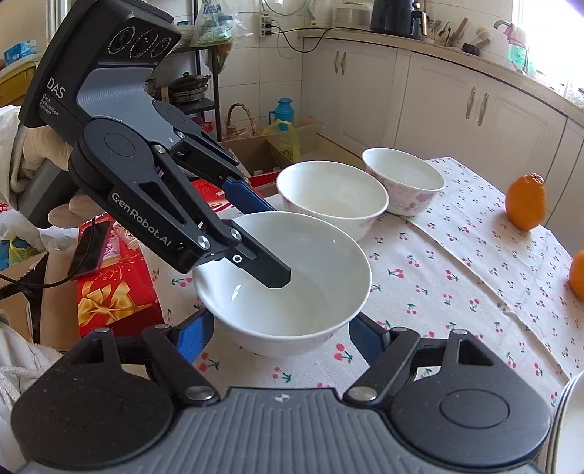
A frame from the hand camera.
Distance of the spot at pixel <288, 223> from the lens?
~18.3 cm

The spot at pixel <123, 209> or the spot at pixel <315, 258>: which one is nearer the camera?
the spot at pixel <123, 209>

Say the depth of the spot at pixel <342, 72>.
~138.6 cm

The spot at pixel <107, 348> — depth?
~6.6 cm

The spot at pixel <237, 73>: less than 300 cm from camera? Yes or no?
yes

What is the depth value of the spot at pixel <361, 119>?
~143.3 cm

